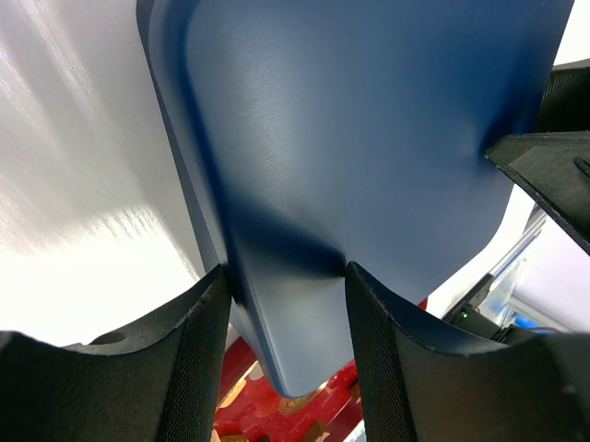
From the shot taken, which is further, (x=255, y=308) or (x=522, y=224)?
(x=522, y=224)

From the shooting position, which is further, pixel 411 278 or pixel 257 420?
pixel 257 420

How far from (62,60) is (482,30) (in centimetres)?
14.5

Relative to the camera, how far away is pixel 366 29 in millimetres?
100

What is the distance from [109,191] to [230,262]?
6.3 centimetres

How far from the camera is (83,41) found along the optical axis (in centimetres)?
11.3

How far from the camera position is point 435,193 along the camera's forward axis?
167 mm

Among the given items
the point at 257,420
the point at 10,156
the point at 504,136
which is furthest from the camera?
the point at 257,420

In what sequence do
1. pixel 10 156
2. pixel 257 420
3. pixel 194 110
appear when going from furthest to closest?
pixel 257 420
pixel 10 156
pixel 194 110

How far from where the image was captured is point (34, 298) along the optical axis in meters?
0.143

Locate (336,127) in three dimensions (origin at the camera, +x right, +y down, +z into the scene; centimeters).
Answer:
(1.3, -2.9, 11.2)

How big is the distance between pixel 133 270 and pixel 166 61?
0.372ft

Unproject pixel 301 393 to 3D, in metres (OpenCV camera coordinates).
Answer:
(0.003, 0.085, 0.179)

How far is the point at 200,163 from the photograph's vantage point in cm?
9.4

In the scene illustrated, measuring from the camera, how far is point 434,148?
150mm

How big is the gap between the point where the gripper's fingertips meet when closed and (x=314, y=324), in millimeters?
29

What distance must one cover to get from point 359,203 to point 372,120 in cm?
3.2

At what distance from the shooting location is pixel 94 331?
0.168 meters

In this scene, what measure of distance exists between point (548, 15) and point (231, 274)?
0.172 m

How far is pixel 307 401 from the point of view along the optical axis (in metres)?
0.369

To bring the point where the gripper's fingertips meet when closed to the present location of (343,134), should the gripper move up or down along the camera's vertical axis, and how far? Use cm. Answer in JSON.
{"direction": "up", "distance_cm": 4.6}

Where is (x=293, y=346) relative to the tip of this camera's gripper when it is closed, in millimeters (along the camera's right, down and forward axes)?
(2, 35, 5)

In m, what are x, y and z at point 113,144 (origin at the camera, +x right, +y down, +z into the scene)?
(-0.068, -0.029, 0.134)

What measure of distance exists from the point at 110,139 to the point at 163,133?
0.066 ft

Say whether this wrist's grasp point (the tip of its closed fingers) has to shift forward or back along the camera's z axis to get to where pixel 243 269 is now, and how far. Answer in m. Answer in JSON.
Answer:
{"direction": "back", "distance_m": 0.031}

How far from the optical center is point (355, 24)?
0.098 m
